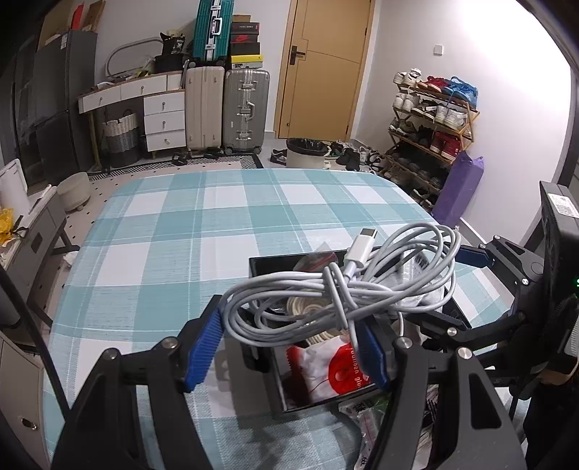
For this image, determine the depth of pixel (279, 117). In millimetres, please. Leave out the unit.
2070
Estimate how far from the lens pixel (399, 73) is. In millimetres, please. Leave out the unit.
1206
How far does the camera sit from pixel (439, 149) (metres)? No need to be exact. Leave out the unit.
1.13
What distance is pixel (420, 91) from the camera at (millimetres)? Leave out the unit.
1116
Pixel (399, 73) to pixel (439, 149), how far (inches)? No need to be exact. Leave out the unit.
29
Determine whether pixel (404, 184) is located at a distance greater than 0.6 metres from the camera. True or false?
True
